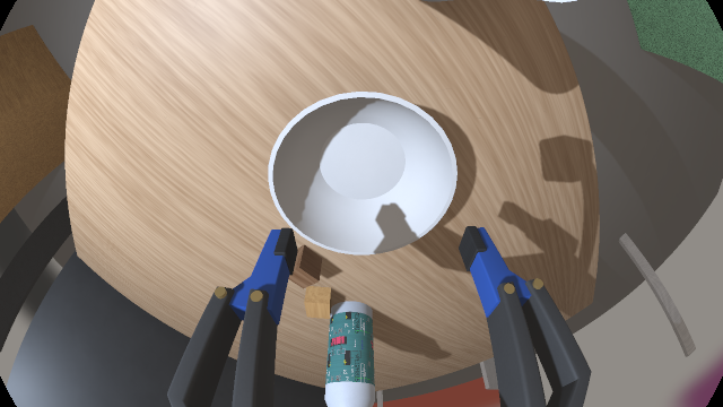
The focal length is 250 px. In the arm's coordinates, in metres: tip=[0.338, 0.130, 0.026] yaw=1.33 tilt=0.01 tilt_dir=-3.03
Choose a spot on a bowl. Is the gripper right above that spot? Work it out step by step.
Bowl: pixel (363, 173)
Spot straight below the gripper: (373, 162)
Gap right in the image ≈ -0.007 m
Gap up in the image ≈ -0.009 m
Image right, in the arm's axes = (cos(yaw), sin(yaw)) = (cos(1.33), sin(1.33)) = (0.238, 0.971)
Image up, in the arm's axes = (-sin(yaw), cos(yaw)) = (-0.971, 0.238)
Move = gap right * image right + gap up * image up = -0.007 * (0.238, 0.971) + (-0.009) * (-0.971, 0.238) = (0.007, -0.009) m
Target = tip + move = (0.338, 0.130) + (0.007, -0.009) = (0.345, 0.121) m
Distance to move = sqrt(0.007^2 + (-0.009)^2) = 0.011 m
Lined up (within 0.02 m)? 0.011 < 0.02, so yes
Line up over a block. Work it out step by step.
Block: pixel (306, 268)
Spot straight below the gripper: (373, 162)
Gap right in the image ≈ -0.056 m
Gap up in the image ≈ -0.093 m
Image right, in the arm's axes = (cos(yaw), sin(yaw)) = (cos(1.33), sin(1.33)) = (0.238, 0.971)
Image up, in the arm's axes = (-sin(yaw), cos(yaw)) = (-0.971, 0.238)
Move = gap right * image right + gap up * image up = -0.056 * (0.238, 0.971) + (-0.093) * (-0.971, 0.238) = (0.077, -0.077) m
Target = tip + move = (0.338, 0.130) + (0.077, -0.077) = (0.415, 0.053) m
Distance to move = sqrt(0.077^2 + (-0.077)^2) = 0.109 m
Already lined up (within 0.02 m)? 0.109 >= 0.02, so no
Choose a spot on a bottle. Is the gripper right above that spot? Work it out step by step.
Bottle: pixel (350, 356)
Spot straight below the gripper: (373, 162)
Gap right in the image ≈ -0.020 m
Gap up in the image ≈ -0.186 m
Image right, in the arm's axes = (cos(yaw), sin(yaw)) = (cos(1.33), sin(1.33)) = (0.238, 0.971)
Image up, in the arm's axes = (-sin(yaw), cos(yaw)) = (-0.971, 0.238)
Move = gap right * image right + gap up * image up = -0.020 * (0.238, 0.971) + (-0.186) * (-0.971, 0.238) = (0.176, -0.064) m
Target = tip + move = (0.338, 0.130) + (0.176, -0.064) = (0.514, 0.066) m
Distance to move = sqrt(0.176^2 + (-0.064)^2) = 0.187 m
Lined up (within 0.02 m)? 0.187 >= 0.02, so no
